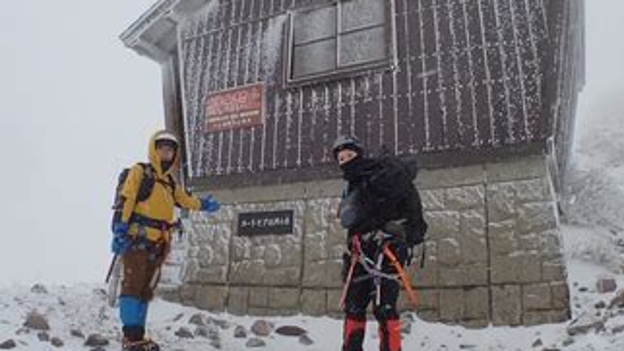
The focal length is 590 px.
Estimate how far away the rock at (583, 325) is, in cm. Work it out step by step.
Edge pixels: (566, 330), (604, 320)
Real span ~ 40.6 cm
Apparent span = sqrt((604 - 566)**2 + (330 - 320)**2) = 39 px
Depth = focal length * real span / apparent span = 590 * 40.6 / 39 = 614.2 cm
